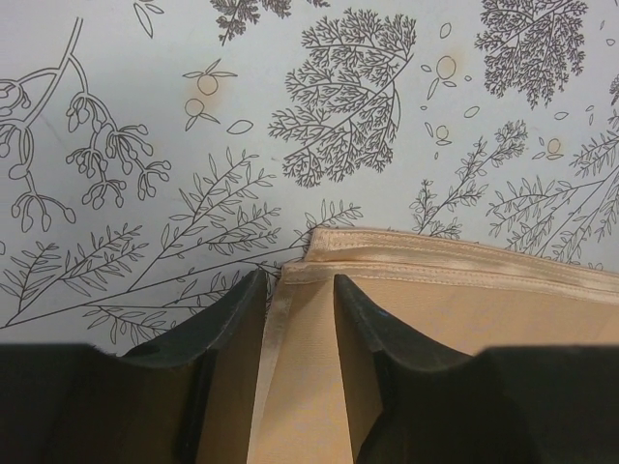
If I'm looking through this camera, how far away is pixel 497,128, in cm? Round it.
Around 17 centimetres.
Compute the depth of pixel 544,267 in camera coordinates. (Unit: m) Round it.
It's 0.20 metres away.
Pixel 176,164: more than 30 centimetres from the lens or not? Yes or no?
No.
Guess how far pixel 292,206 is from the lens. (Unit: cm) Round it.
It's 15 centimetres away.
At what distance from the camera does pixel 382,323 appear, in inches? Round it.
Its depth is about 4 inches.
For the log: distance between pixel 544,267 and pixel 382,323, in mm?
150 millimetres
